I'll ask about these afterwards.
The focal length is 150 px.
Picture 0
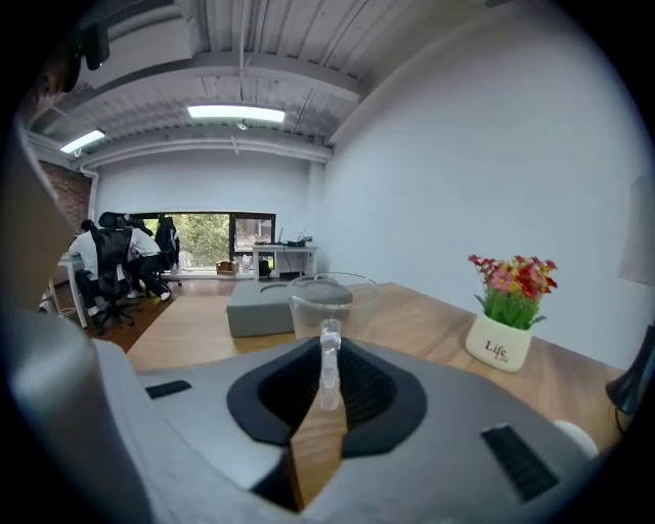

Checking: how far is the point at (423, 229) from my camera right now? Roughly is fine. 103 cm
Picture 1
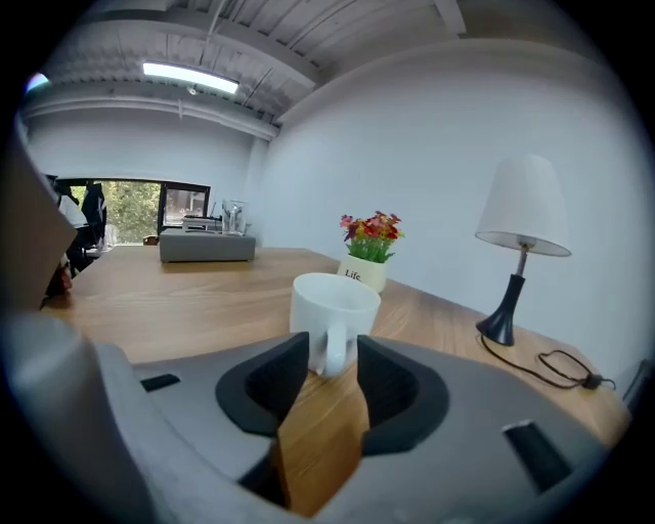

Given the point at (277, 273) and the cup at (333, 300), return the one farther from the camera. The point at (277, 273)
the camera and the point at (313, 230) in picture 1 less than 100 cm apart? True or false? False
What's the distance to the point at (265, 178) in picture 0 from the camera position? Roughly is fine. 295 cm
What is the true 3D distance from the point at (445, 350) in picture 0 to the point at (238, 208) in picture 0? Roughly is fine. 362 cm
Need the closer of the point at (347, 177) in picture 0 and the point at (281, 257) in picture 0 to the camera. The point at (347, 177) in picture 0
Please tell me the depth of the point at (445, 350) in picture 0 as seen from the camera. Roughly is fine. 22 cm
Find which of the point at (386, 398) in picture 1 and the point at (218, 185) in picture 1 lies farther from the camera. The point at (218, 185) in picture 1
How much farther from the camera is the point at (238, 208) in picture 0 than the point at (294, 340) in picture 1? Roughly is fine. 282 cm
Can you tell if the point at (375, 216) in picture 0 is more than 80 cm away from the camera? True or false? True
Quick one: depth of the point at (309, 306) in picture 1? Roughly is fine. 12 cm
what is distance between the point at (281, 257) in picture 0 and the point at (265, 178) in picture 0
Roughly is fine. 173 cm
